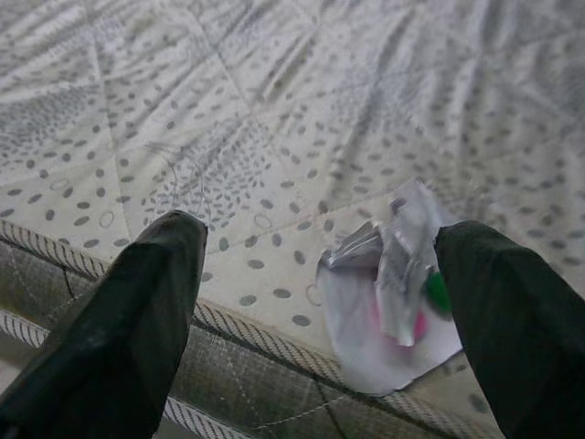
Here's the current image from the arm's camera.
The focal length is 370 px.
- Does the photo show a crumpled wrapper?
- yes
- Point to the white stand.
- This photo doesn't show any white stand.
